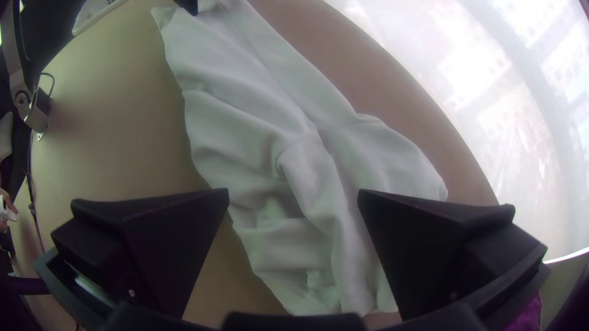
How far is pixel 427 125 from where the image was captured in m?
0.291

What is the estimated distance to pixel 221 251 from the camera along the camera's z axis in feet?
0.629

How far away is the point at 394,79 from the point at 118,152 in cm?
43.8

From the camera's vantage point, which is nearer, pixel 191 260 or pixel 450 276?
pixel 450 276

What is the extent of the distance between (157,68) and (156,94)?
2.15 inches

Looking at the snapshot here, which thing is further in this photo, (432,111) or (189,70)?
(432,111)

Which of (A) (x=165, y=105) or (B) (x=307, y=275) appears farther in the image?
(A) (x=165, y=105)

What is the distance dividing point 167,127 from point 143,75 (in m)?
0.119

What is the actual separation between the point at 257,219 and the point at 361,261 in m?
0.102

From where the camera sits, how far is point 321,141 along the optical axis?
0.203 metres

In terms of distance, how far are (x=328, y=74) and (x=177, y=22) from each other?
27.8 centimetres

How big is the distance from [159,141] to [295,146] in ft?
0.582

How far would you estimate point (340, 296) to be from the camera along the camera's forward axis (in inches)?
5.54

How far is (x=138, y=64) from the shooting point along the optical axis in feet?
0.874

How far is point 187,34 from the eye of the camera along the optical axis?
27.4 cm

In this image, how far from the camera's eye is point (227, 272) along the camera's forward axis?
18.4cm

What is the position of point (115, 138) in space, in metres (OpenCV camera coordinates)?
(-0.254, -0.003, 0.217)

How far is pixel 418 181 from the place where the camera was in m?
0.174

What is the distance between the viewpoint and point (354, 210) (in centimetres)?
17.9

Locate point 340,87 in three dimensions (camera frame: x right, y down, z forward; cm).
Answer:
(6.5, -7.7, 29.2)

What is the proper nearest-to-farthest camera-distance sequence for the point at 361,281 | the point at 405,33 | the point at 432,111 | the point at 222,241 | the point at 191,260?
the point at 191,260 → the point at 361,281 → the point at 222,241 → the point at 432,111 → the point at 405,33

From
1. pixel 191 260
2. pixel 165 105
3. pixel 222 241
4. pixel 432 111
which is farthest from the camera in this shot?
pixel 432 111

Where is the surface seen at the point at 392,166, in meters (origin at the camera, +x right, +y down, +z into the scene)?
(0.094, 0.025, 0.186)
